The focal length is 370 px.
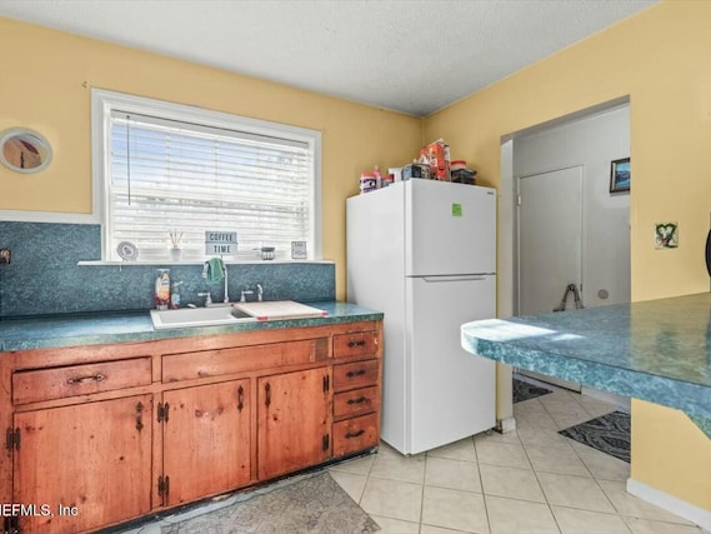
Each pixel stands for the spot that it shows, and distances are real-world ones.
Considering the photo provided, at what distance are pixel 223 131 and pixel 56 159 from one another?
36.7 inches

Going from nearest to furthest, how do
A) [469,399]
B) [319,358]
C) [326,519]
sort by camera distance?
[326,519], [319,358], [469,399]

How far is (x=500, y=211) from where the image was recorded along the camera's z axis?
8.78 feet

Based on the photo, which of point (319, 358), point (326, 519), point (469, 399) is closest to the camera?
point (326, 519)

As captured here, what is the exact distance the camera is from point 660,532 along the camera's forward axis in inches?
67.0

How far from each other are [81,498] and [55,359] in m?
0.59

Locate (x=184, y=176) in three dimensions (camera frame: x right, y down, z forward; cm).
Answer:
(-109, -57, 233)

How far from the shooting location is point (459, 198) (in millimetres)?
2378

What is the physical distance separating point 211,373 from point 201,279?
2.50 ft

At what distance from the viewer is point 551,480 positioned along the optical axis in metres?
2.09

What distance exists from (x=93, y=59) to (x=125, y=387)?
5.87ft

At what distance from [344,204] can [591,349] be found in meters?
2.42

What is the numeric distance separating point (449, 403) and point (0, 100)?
2980 mm

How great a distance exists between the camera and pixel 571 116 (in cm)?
228

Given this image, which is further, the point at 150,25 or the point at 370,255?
the point at 370,255

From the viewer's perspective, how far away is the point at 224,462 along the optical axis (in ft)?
5.90

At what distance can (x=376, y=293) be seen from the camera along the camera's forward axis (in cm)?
248

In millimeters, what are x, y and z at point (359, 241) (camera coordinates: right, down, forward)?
(24, -178, 2671)

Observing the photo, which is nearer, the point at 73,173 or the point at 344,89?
the point at 73,173

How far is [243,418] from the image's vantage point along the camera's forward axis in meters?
1.85

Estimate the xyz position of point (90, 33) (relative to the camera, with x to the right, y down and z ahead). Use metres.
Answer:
(-1.44, -1.27, 1.97)

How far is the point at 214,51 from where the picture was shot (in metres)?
2.16

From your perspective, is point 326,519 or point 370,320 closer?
point 326,519
